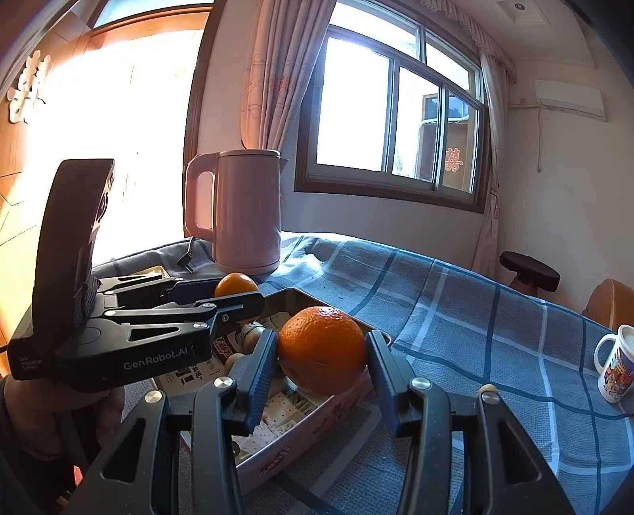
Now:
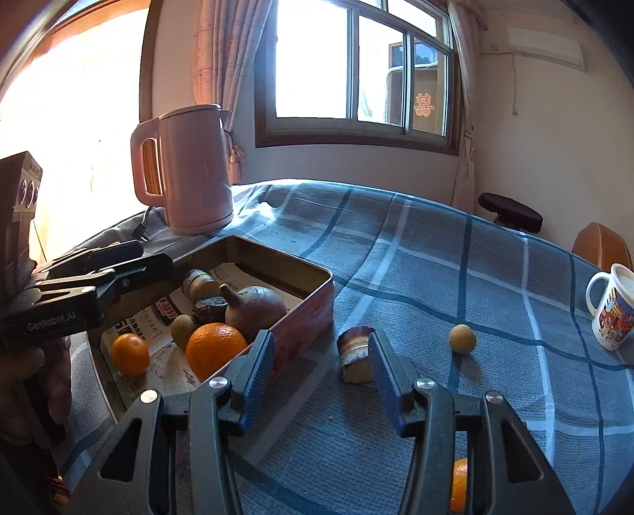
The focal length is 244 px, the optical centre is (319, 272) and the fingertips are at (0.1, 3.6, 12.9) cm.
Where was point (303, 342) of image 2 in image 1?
[361, 394]
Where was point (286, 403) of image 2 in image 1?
[346, 445]
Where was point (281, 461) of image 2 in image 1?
[343, 493]
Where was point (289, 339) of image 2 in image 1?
[354, 392]
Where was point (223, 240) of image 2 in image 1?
[284, 291]
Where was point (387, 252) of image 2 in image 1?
[426, 316]
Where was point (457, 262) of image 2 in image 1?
[485, 328]
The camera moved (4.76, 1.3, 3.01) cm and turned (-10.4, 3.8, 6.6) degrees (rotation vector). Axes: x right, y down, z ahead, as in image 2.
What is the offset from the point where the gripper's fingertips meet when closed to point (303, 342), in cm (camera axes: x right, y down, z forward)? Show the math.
In image 1: (361, 394)
Lens distortion: too large to triangulate
Estimated depth ≈ 18.7 cm
Right of the camera ≈ -1.3 cm
Down from the camera ≈ 5.5 cm
From the fingertips = (right, down, depth) − fingertips = (-1.3, 5.5, 18.7) − (0.1, 3.6, 12.9) = (-1.4, 1.9, 5.8) cm
If I closed now, would that point be between the fingertips? no
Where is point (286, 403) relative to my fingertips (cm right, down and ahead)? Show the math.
In image 1: (346, 445)
Lens distortion: too large to triangulate
Estimated depth ≈ 15.1 cm
Right of the camera ≈ -2.3 cm
Down from the camera ≈ 9.1 cm
From the fingertips = (right, down, depth) − fingertips = (-2.3, 9.1, 15.1) − (0.1, 3.6, 12.9) = (-2.4, 5.5, 2.2) cm
If I closed now, would that point be between the fingertips? no
